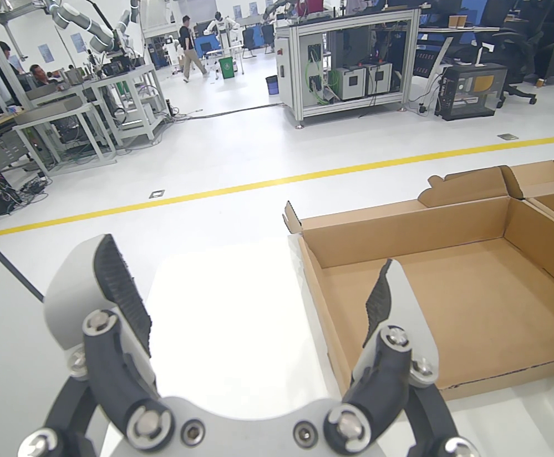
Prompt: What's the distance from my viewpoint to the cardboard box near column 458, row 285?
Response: The cardboard box near column 458, row 285 sits about 358 mm away.

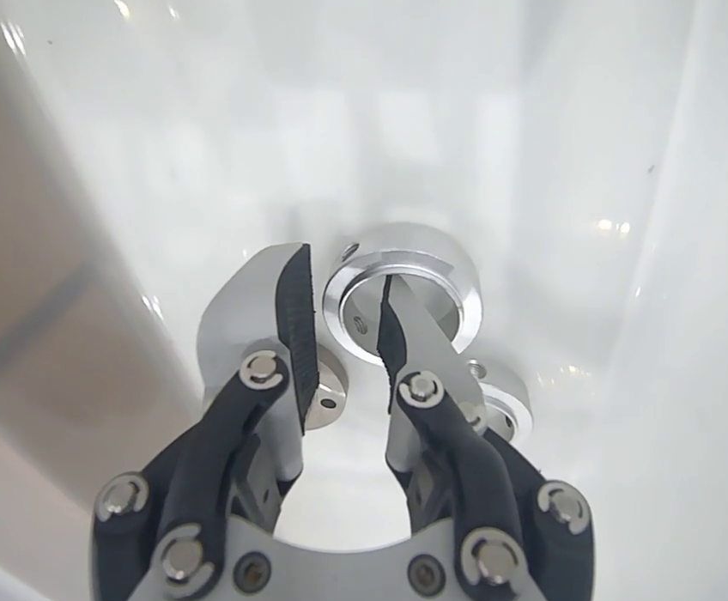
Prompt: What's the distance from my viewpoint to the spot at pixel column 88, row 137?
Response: The spot at pixel column 88, row 137 sits about 117 mm away.

